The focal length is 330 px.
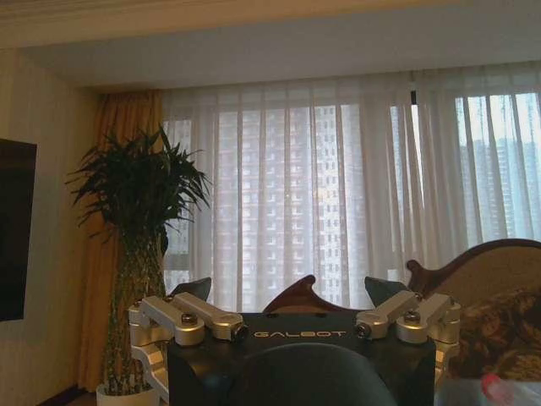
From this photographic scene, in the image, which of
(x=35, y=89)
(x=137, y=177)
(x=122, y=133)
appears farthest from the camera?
(x=122, y=133)

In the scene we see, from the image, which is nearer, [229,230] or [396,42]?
[396,42]

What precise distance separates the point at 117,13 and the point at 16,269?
1464 mm

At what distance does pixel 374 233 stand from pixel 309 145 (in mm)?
803

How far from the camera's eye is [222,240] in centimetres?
248.0

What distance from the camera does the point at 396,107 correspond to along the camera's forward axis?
2.448m

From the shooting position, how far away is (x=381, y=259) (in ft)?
7.588

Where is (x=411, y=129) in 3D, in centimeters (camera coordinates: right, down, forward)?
(102.7, -55.9, 241.6)

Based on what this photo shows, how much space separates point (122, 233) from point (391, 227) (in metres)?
1.738

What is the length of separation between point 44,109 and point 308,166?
1.792 m

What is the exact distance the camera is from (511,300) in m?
1.422

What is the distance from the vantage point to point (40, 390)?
6.665 feet

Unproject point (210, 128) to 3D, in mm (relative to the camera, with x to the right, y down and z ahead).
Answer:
(-479, -617, 2621)

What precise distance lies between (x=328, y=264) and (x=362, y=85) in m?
1.356

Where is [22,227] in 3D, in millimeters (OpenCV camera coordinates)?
(-1279, 107, 1696)

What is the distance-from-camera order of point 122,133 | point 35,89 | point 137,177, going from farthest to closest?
1. point 122,133
2. point 35,89
3. point 137,177

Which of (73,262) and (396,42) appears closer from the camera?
(396,42)

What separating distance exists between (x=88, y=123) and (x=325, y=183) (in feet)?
5.983

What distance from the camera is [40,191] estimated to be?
205.0 centimetres

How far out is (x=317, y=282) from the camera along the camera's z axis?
2.340 m

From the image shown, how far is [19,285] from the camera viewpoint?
165.7cm

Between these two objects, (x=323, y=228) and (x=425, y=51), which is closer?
(x=425, y=51)

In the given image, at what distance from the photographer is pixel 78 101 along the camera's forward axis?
238.7 centimetres
